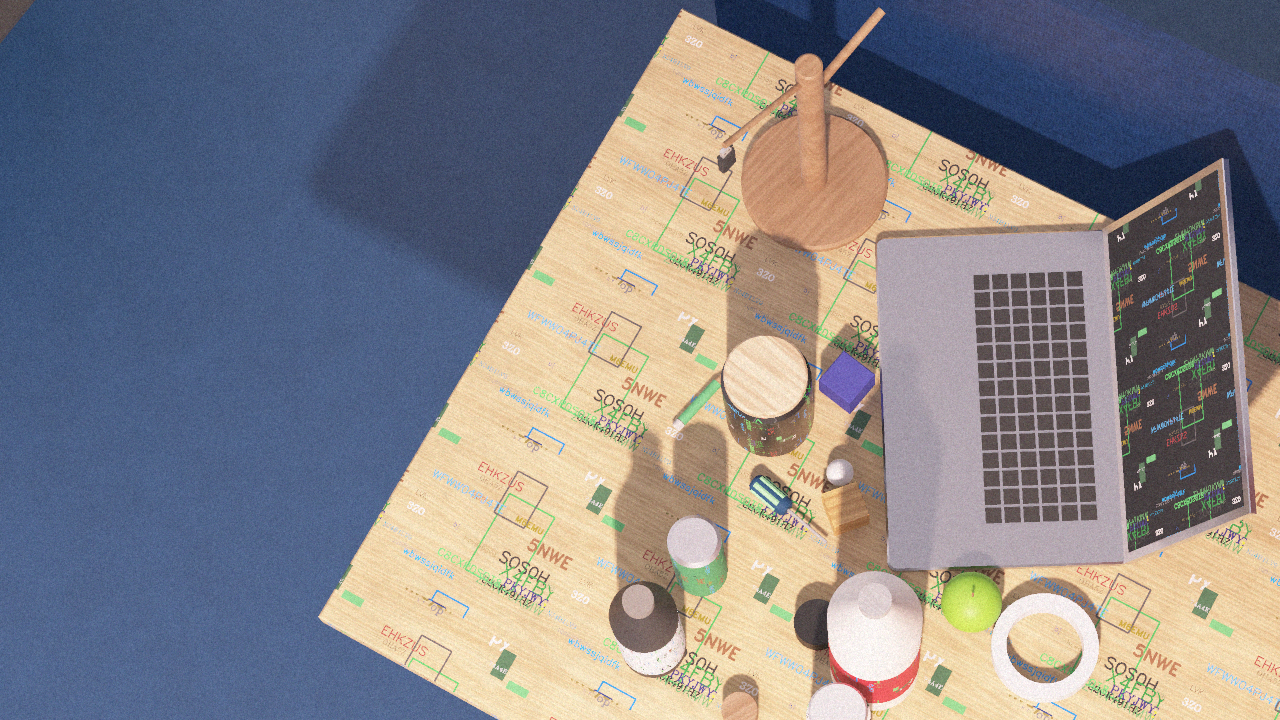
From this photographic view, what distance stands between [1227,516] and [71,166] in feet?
6.557

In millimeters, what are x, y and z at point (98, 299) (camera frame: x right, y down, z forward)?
(-759, -85, 4066)

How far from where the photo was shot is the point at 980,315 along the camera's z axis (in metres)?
2.972

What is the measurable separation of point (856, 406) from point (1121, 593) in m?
0.327

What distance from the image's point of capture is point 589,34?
412.9cm

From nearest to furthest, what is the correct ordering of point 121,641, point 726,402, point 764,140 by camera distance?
point 726,402 < point 764,140 < point 121,641

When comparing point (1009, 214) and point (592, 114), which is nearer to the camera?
point (1009, 214)

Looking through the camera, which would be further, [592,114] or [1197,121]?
[592,114]

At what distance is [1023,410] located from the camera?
115.71 inches

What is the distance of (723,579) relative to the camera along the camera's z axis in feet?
9.521

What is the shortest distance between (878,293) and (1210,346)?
0.369m

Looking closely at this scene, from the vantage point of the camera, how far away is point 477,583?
294.2cm

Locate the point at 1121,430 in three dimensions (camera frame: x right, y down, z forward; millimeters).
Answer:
(484, 71, 2916)

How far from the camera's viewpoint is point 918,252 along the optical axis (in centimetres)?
299.8

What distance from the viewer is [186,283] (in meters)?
4.063

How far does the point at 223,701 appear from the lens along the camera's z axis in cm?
388.2

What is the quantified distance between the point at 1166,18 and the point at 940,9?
120.2cm
